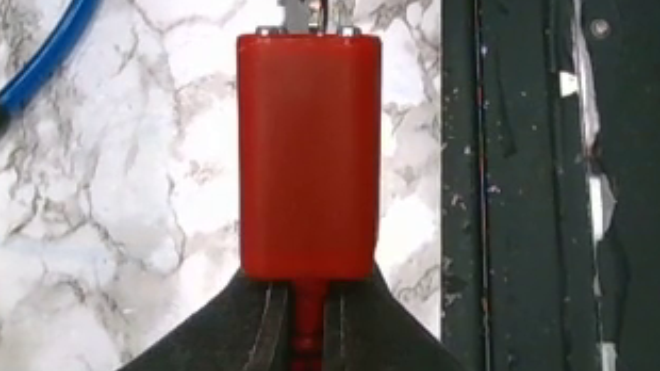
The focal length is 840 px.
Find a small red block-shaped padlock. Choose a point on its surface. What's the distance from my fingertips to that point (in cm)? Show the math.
Where the fingertips would meet: pixel (317, 248), depth ≈ 14.9 cm
Small red block-shaped padlock: pixel (307, 88), depth ≈ 10.0 cm
Forward = object depth - fingertip depth = 10.0 - 14.9 = -4.9 cm
Right of the fingertips ≈ 0.1 cm
Down from the fingertips ≈ -2.5 cm
Total distance = √(forward² + right² + down²) = √((-4.9)² + 0.1² + (-2.5)²) = 5.5 cm
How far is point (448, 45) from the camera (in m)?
0.52
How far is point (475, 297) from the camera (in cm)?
47.3
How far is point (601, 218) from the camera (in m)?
0.48
